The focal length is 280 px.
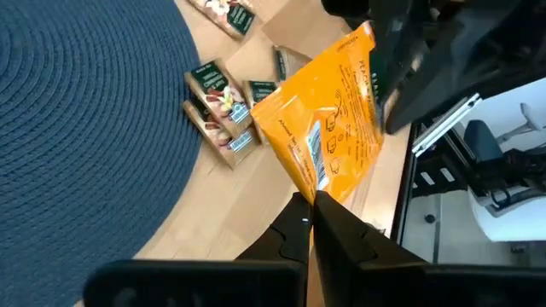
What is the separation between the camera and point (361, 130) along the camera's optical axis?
0.123 m

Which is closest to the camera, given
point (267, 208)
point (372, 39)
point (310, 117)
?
point (310, 117)

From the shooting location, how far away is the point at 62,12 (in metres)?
0.213

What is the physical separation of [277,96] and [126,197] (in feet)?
0.567

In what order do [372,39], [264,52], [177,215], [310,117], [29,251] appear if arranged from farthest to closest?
1. [264,52]
2. [177,215]
3. [29,251]
4. [372,39]
5. [310,117]

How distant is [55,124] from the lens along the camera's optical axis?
0.191 meters

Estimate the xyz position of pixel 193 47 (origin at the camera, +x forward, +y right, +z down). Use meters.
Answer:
(0.280, -0.084, -0.111)

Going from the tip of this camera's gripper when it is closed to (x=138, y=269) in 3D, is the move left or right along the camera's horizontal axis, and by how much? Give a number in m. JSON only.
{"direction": "left", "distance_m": 0.028}

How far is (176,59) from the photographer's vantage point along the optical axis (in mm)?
265

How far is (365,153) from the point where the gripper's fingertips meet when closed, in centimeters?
4.2

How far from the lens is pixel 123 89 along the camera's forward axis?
22.6 cm

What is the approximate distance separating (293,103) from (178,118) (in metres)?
0.187

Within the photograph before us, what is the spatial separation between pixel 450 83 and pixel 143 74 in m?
0.231

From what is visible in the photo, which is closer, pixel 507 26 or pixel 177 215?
pixel 507 26

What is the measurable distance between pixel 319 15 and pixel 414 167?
0.316m

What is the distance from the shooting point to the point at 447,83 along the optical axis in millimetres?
124

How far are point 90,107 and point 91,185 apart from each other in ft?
0.198

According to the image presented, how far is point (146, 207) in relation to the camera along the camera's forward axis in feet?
0.696

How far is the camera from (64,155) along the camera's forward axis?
18.9 cm

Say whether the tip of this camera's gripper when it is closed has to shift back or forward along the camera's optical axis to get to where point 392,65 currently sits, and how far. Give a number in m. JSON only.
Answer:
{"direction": "forward", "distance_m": 0.025}

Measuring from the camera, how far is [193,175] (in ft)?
0.798

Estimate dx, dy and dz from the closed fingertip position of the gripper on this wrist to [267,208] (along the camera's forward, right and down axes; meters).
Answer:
(0.172, -0.018, 0.034)

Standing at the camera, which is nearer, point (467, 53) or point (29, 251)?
point (467, 53)

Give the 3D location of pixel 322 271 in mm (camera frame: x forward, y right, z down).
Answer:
(81, 14, 34)

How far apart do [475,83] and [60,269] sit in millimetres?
261

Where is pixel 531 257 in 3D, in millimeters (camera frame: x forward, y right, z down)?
(2847, 2666, 1050)

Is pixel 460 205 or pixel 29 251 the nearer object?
pixel 29 251
